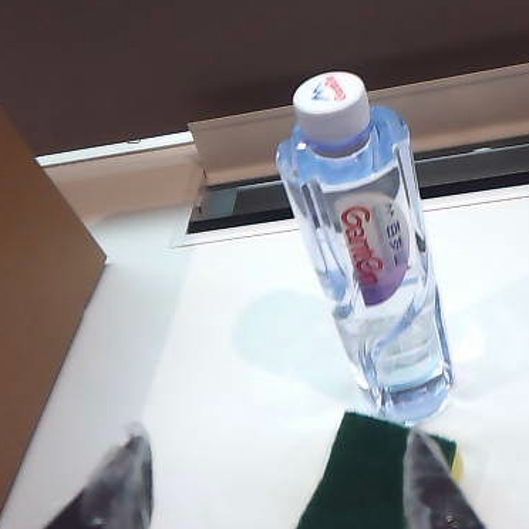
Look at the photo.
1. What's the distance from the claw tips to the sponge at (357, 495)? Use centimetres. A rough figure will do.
My estimate: 29 cm.
